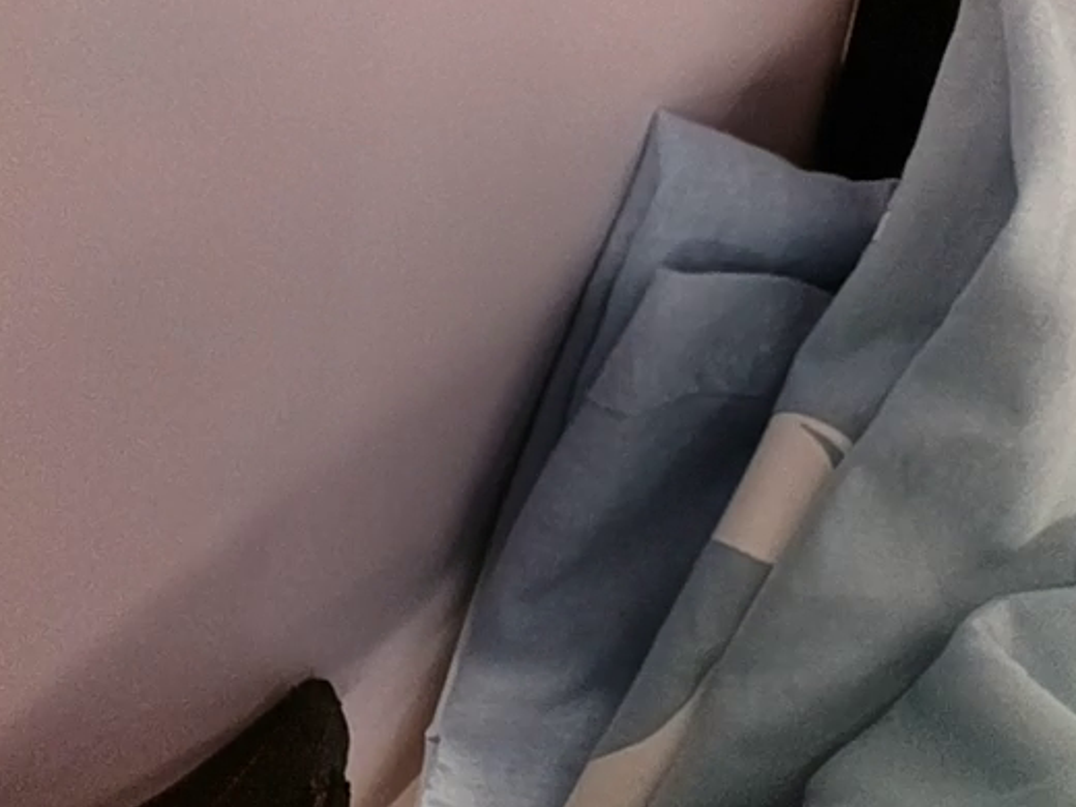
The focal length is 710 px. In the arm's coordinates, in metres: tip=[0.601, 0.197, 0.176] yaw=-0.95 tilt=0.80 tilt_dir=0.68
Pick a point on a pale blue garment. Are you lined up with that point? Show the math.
Pale blue garment: at (727, 255)
Where the gripper would land, going straight down: (637, 719)
Error right in the picture ≈ 0.015 m
Error up in the picture ≈ 0.062 m
Picture right, in the arm's axes = (cos(yaw), sin(yaw)) = (cos(-0.95), sin(-0.95)) = (0.582, -0.813)
Picture up, in the arm's axes = (-sin(yaw), cos(yaw)) = (0.813, 0.582)
Move = error right * picture right + error up * picture up = 0.015 * (0.582, -0.813) + 0.062 * (0.813, 0.582) = (0.059, 0.024) m
New position = tip + move = (0.601, 0.197) + (0.059, 0.024) = (0.660, 0.221) m
Distance to move = sqrt(0.059^2 + 0.024^2) = 0.064 m
Lined up (within 0.02 m)? 0.064 >= 0.02, so no
